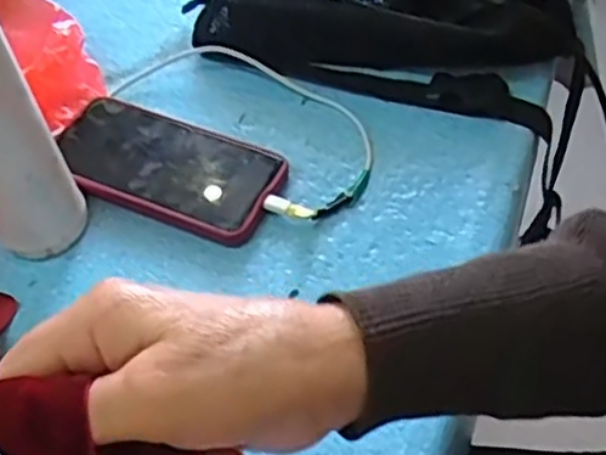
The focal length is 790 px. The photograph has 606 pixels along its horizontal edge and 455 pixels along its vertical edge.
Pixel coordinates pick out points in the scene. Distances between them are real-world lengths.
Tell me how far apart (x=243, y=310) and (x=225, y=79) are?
0.364 meters

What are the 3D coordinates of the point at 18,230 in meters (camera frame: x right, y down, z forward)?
(-0.175, 0.002, 0.492)

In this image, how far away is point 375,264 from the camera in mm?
492

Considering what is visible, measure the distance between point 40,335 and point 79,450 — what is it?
0.140ft

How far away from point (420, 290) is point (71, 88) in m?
0.395

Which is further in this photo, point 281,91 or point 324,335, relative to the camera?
point 281,91

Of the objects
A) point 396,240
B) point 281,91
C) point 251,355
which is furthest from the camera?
point 281,91

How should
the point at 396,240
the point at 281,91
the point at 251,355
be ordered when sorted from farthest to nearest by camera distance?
the point at 281,91, the point at 396,240, the point at 251,355

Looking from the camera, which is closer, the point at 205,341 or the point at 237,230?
the point at 205,341

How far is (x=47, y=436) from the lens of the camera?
0.259m

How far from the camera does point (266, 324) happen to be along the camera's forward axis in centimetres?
26.3

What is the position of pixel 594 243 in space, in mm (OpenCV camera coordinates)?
(117, 7, 313)

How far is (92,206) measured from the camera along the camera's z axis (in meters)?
0.536

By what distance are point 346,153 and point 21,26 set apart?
0.879 feet

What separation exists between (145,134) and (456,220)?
0.222 m

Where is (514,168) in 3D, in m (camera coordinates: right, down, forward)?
(0.142, -0.040, 0.525)

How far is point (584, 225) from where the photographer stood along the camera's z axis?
0.321 meters

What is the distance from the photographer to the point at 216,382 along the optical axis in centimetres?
24.9

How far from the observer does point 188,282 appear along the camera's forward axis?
49.6cm

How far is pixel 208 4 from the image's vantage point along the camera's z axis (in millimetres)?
611

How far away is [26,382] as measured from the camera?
26.4 centimetres

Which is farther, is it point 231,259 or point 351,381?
point 231,259

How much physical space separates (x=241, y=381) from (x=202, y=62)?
408mm
